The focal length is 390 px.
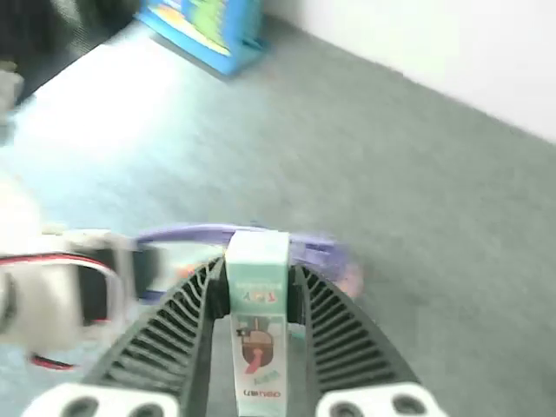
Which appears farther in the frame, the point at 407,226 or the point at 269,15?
the point at 269,15

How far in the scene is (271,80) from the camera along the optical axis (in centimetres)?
55.6

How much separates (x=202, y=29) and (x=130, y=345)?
1.811 feet

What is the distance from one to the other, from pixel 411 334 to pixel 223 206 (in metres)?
0.240

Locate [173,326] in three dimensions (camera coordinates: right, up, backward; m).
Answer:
(-0.028, -0.030, -0.099)

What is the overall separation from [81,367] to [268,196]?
0.832 feet

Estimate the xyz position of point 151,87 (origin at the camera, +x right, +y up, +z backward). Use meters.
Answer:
(-0.197, 0.178, -0.575)

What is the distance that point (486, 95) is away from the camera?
1.532 ft

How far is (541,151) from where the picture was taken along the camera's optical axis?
17.55 inches

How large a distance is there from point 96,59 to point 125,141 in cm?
19.8

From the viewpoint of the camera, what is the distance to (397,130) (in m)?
0.485

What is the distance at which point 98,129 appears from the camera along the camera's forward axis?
54.1 centimetres

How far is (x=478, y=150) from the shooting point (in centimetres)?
45.6

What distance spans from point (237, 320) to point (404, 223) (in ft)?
1.060

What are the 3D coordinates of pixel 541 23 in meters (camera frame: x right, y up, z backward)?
(0.244, 0.178, -0.373)

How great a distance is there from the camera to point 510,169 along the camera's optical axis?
439mm

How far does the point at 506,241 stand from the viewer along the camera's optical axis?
39.6 cm

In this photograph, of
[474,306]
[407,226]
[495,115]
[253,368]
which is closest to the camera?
[253,368]

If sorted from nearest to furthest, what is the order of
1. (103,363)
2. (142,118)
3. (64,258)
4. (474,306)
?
(103,363) → (64,258) → (474,306) → (142,118)

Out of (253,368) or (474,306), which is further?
(474,306)

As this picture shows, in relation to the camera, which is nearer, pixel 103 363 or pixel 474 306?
pixel 103 363

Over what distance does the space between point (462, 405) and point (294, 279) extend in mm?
286

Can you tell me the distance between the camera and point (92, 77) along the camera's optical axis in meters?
0.601
